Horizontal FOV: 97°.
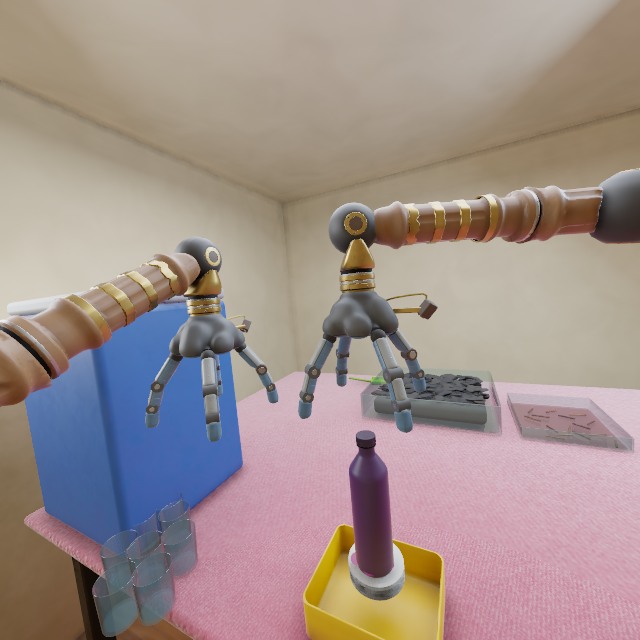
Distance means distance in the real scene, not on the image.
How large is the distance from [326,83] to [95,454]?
6.719 ft

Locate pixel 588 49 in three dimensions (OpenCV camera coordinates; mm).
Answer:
(1491, -1503, 1572)

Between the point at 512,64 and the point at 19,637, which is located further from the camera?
the point at 512,64

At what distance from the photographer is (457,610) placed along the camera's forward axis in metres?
0.512

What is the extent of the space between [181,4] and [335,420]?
187.3 cm

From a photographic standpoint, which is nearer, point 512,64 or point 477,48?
point 477,48

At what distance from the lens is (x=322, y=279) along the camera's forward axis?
357.2 cm

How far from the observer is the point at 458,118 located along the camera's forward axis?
6.976ft

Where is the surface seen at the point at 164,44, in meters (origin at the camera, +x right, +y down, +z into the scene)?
(-0.727, -1.288, 1.323)

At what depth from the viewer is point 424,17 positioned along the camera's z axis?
1.301m

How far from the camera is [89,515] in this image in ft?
2.342

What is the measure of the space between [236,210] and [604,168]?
128.55 inches

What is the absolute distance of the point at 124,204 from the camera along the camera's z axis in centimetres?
195.7

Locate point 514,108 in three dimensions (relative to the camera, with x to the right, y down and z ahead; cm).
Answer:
(141.7, -154.0, 206.1)

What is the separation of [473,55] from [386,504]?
7.147 ft

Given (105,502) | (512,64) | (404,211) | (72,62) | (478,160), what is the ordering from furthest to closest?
(478,160) → (512,64) → (72,62) → (105,502) → (404,211)

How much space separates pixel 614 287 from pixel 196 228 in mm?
3604

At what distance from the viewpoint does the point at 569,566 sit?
571mm

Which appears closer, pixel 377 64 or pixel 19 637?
pixel 19 637

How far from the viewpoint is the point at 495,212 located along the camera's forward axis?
42.9 centimetres

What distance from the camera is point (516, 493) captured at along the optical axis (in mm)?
776

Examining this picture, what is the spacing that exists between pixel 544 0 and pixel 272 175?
2.155 meters

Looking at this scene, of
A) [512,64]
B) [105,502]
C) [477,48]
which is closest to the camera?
[105,502]
